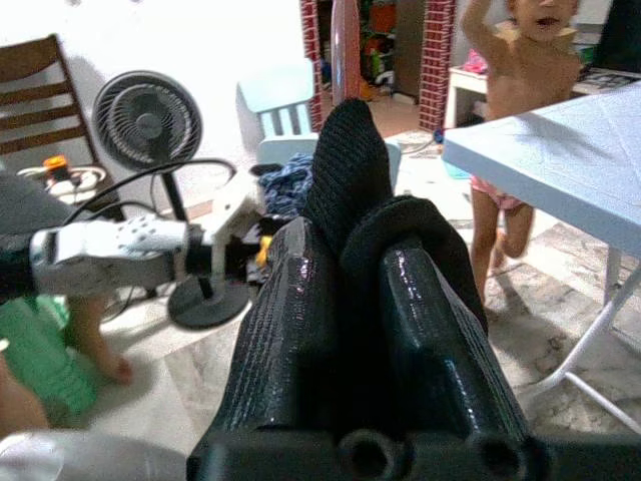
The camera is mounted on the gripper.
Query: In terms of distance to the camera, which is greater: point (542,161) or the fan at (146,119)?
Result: The fan at (146,119).
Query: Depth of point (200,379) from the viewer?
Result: About 1144 mm.
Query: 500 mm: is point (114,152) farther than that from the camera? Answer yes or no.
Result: Yes.
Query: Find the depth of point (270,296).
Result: About 71 mm.
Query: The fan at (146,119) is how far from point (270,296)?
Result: About 954 mm.
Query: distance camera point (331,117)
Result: About 95 mm.
